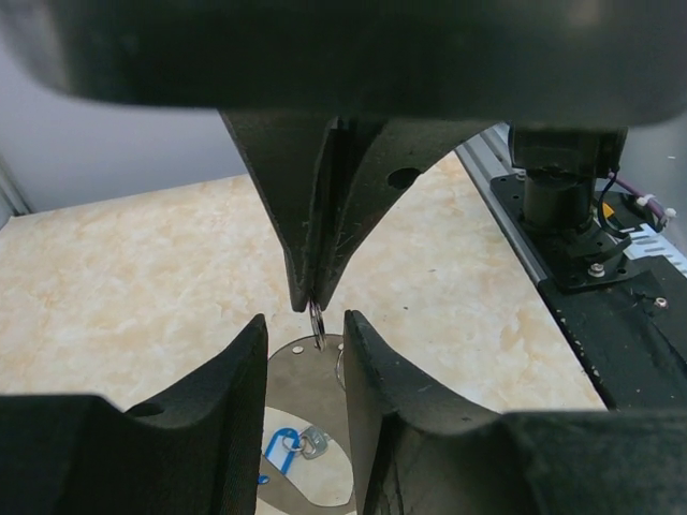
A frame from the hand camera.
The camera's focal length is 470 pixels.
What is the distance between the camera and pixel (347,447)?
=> About 34.2 centimeters
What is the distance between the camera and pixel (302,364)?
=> About 40.8 centimeters
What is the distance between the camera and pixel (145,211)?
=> About 66.4 centimeters
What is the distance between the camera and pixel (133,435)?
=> About 3.9 centimeters
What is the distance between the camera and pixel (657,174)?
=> About 55.0 centimeters
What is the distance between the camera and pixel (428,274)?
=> About 47.7 centimeters
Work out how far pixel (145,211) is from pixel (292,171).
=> About 62.8 centimeters
